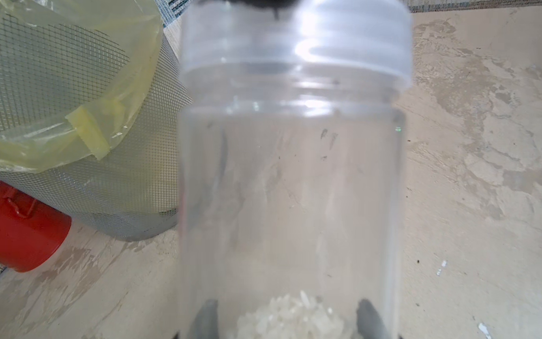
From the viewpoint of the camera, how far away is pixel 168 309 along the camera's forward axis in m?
0.323

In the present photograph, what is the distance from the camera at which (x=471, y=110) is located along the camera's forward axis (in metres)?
0.323

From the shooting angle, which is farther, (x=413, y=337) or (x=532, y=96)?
(x=532, y=96)

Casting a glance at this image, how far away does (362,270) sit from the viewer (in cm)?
6.5

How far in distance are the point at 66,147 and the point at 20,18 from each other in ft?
0.306

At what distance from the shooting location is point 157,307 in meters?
0.329

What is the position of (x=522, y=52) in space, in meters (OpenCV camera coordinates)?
(0.365, -0.158, 0.343)

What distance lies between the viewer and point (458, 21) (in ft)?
1.358

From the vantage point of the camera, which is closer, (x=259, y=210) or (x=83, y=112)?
(x=259, y=210)

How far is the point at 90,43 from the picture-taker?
0.217 m

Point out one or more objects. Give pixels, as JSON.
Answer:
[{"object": "clear jar", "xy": [293, 164]}]

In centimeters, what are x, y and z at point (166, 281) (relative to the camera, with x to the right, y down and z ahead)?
(-12.3, 12.2, 34.3)

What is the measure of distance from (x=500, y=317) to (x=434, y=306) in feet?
0.157

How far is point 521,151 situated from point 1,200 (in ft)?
2.070

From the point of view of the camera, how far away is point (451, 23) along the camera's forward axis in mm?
418

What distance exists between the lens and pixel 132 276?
364mm

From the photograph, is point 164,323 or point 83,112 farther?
point 164,323

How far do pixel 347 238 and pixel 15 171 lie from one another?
0.284 m
